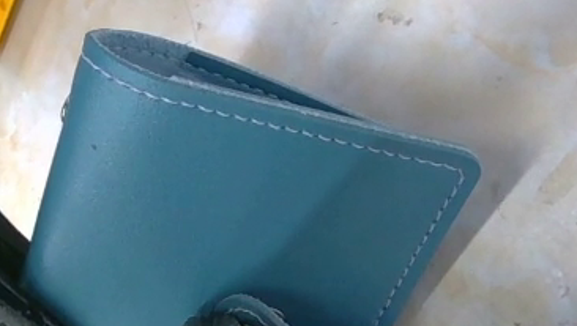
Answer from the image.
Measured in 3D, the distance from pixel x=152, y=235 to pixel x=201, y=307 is 2.0 centimeters.
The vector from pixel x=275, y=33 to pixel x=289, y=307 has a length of 7.3 centimeters.
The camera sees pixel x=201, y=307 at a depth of 14.0 centimeters.
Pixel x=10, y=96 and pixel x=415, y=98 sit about 17.3 centimeters from each other.
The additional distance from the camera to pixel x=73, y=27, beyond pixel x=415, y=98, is 8.2 centimeters.
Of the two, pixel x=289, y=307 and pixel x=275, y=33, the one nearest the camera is pixel x=289, y=307.
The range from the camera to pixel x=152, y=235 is 13.1 centimeters.
